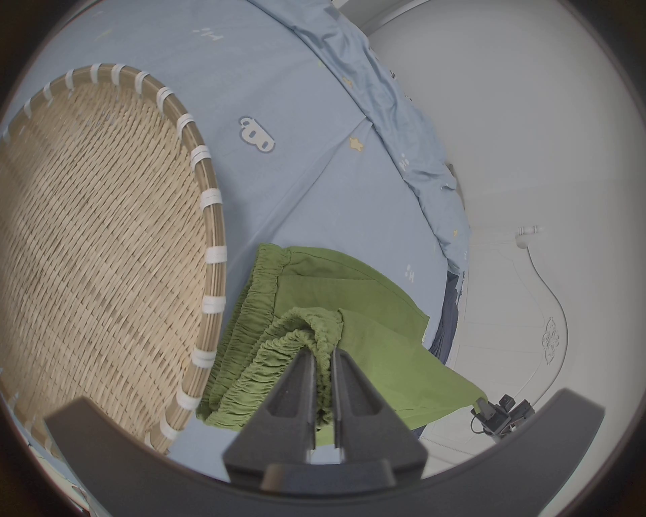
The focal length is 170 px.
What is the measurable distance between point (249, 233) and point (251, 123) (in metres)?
0.135

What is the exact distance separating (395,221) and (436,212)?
0.837ft

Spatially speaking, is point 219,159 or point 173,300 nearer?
point 173,300

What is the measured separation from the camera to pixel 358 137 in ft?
0.959

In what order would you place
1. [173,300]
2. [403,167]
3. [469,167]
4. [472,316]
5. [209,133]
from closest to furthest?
[173,300] < [209,133] < [403,167] < [472,316] < [469,167]

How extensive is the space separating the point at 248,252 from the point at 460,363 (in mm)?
1101

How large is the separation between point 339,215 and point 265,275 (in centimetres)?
14.4

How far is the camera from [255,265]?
0.500 ft

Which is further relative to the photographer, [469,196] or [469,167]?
[469,196]

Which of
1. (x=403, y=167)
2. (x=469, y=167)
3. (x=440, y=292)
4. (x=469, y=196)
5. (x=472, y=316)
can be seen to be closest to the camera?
(x=403, y=167)

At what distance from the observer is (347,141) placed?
0.272 m

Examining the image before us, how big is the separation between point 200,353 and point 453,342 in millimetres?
1130

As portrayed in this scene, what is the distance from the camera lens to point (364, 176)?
293 millimetres

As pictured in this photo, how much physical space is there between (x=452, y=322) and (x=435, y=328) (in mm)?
271

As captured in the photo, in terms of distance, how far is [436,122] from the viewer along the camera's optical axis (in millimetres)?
909

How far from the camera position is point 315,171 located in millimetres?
221

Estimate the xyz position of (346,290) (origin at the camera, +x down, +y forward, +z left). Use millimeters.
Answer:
(41, 222, -31)

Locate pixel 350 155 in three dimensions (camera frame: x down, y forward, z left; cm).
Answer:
(-17.8, 27.3, -4.9)

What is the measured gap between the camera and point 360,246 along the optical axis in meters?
0.273

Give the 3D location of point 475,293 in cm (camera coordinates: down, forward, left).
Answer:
(20.6, 82.1, -91.4)

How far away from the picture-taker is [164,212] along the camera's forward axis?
0.104 meters

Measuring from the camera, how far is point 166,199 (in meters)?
0.101

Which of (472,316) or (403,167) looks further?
(472,316)
